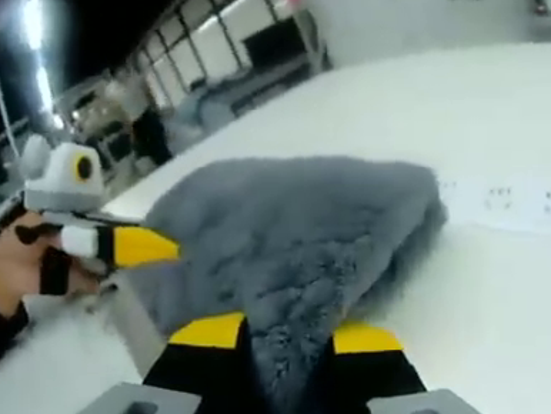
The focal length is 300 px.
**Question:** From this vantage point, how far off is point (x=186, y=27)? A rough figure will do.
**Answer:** about 4.20m

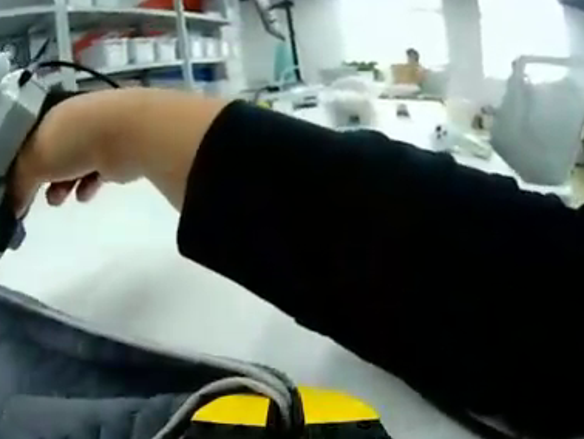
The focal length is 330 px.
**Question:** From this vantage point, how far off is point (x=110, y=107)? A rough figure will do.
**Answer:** about 0.14m

